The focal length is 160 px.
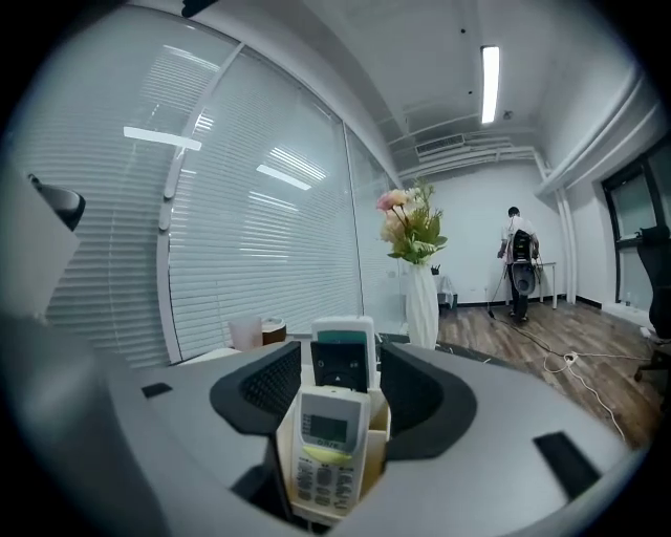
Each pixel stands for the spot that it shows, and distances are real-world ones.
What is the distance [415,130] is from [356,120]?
1.547 meters

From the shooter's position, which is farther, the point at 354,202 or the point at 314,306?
the point at 354,202

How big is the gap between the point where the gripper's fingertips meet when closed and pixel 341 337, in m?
0.028

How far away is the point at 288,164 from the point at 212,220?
0.498 m

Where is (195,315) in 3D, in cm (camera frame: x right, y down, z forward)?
(-44.7, 15.1, 38.3)

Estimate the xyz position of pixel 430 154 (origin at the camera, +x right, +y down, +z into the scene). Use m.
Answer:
(1.691, -2.074, 2.335)

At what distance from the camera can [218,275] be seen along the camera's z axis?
1.494 feet

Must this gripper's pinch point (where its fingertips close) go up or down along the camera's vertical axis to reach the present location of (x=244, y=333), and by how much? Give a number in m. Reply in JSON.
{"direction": "down", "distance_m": 0.094}

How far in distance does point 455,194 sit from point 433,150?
94.5cm

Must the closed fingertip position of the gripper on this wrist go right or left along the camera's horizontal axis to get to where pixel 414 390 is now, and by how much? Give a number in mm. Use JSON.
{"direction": "right", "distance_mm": 45}

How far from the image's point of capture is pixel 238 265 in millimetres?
515

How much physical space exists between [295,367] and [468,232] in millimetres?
3477

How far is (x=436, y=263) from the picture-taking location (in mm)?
2849

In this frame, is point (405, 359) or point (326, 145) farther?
point (326, 145)

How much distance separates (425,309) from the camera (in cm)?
30.5

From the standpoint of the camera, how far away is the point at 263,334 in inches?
14.17

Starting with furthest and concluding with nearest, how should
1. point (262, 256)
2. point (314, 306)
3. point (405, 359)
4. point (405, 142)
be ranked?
point (405, 142) → point (314, 306) → point (262, 256) → point (405, 359)

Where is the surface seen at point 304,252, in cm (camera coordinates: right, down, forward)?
(-17.2, -7.2, 78.2)

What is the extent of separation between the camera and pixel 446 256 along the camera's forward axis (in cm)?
273.3

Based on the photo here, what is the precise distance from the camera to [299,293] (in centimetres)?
73.5

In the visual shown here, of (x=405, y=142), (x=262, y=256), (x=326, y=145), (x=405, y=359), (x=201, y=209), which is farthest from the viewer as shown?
(x=405, y=142)

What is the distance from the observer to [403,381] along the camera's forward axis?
74mm

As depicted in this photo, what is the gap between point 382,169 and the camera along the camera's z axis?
6.633 ft

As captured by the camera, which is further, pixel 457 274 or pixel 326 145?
pixel 457 274

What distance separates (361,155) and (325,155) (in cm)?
70.9

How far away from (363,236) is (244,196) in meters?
0.946

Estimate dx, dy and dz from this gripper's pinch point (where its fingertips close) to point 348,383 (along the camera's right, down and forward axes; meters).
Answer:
(0.015, 0.038, 0.001)
